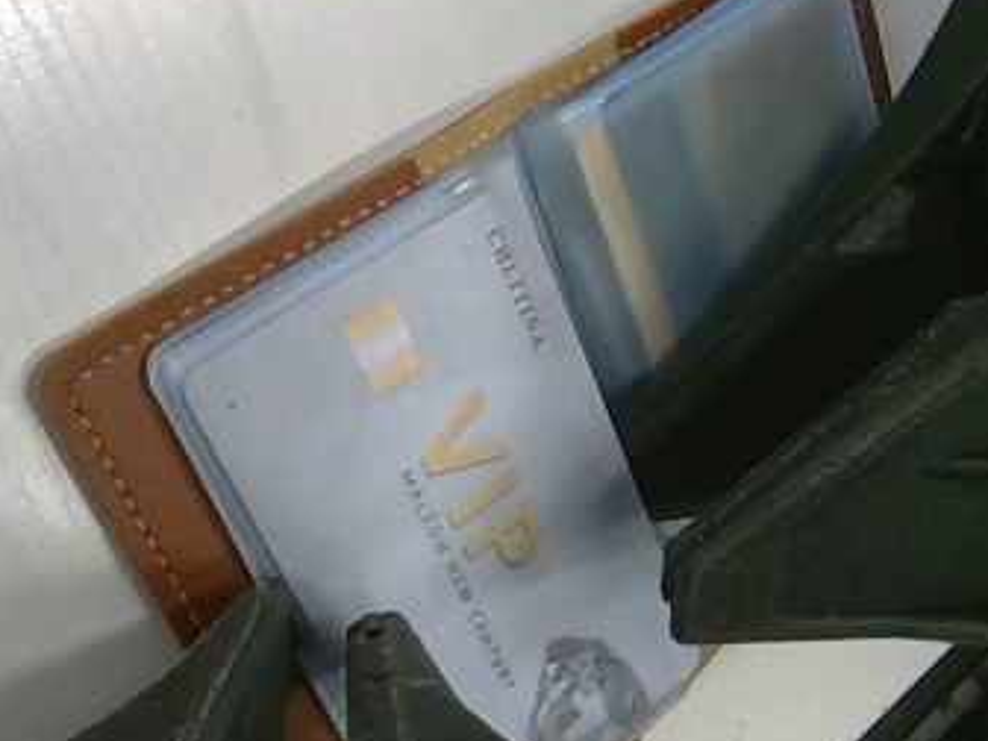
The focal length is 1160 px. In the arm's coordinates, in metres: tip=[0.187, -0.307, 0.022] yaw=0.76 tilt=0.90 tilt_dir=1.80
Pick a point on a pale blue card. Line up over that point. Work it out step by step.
Pale blue card: at (439, 483)
Where the gripper would land: (298, 634)
Gap right in the image ≈ 0.021 m
Gap up in the image ≈ 0.018 m
Image right, in the arm's axes = (cos(yaw), sin(yaw)) = (cos(0.76), sin(0.76)) = (0.725, 0.689)
Image up, in the arm's axes = (-sin(yaw), cos(yaw)) = (-0.689, 0.725)
Move = gap right × image right + gap up × image up = 0.021 × (0.725, 0.689) + 0.018 × (-0.689, 0.725) = (0.003, 0.028) m
Goal = tip + move = (0.187, -0.307) + (0.003, 0.028) = (0.190, -0.279) m
Distance to move = √(0.003² + 0.028²) = 0.028 m
Lined up before moving (within 0.02 m)? 0.028 ≥ 0.02, so no
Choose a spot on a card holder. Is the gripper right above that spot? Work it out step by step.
Card holder: at (130, 407)
Where the gripper would land: (298, 634)
Gap right in the image ≈ -0.021 m
Gap up in the image ≈ 0.030 m
Image right, in the arm's axes = (cos(yaw), sin(yaw)) = (cos(0.76), sin(0.76)) = (0.725, 0.689)
Image up, in the arm's axes = (-sin(yaw), cos(yaw)) = (-0.689, 0.725)
Move = gap right × image right + gap up × image up = -0.021 × (0.725, 0.689) + 0.030 × (-0.689, 0.725) = (-0.036, 0.007) m
Goal = tip + move = (0.187, -0.307) + (-0.036, 0.007) = (0.151, -0.300) m
Distance to move = √((-0.036)² + 0.007²) = 0.037 m
Lined up (within 0.02 m)? 0.037 ≥ 0.02, so no
